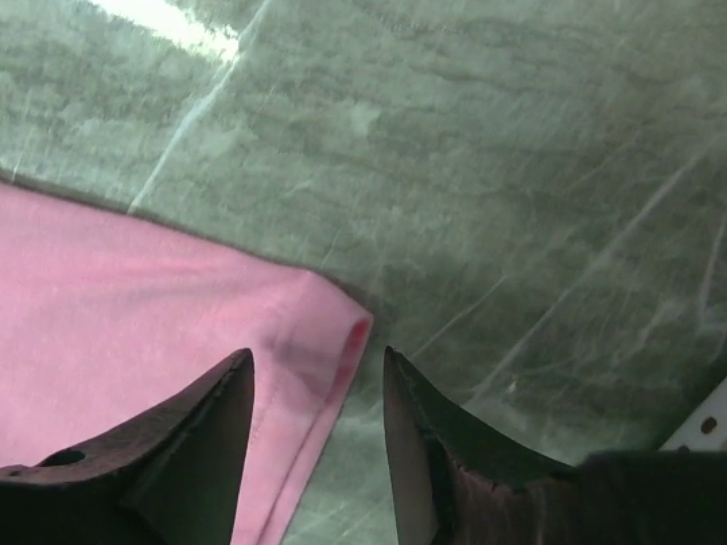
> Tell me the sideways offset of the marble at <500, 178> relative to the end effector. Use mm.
right 50 mm
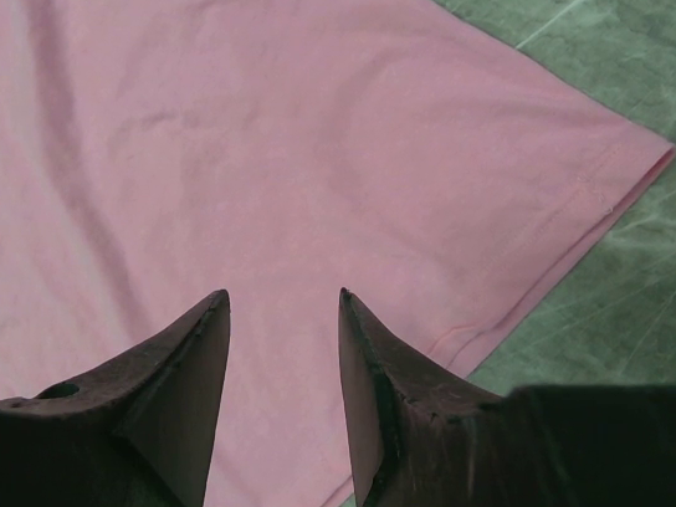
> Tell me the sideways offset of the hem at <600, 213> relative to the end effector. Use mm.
right 143 mm
